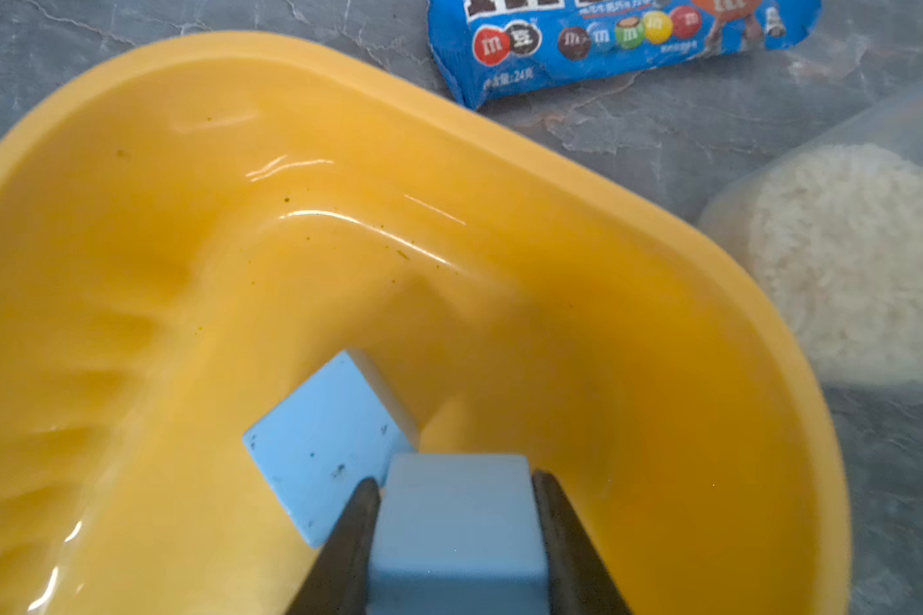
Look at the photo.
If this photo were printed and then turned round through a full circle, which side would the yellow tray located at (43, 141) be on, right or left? left
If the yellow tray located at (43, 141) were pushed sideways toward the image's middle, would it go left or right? right
